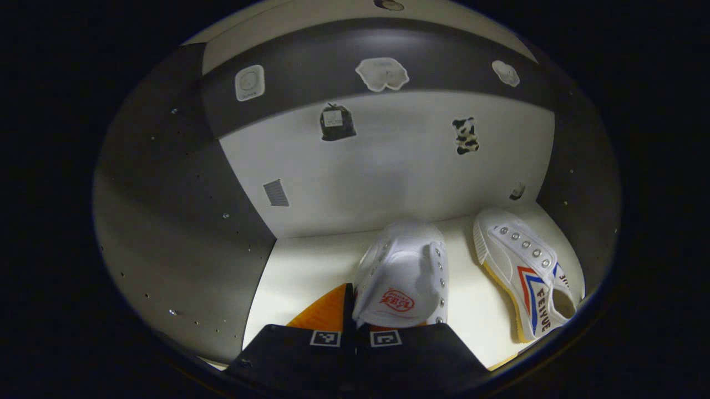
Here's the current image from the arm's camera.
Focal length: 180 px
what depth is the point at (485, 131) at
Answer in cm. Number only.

14

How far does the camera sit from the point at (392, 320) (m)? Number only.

0.08

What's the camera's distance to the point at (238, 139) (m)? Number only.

0.17

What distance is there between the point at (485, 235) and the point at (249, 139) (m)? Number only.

0.31

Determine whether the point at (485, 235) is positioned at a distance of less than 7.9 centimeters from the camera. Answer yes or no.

No.

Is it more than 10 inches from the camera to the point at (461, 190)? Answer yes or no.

No.

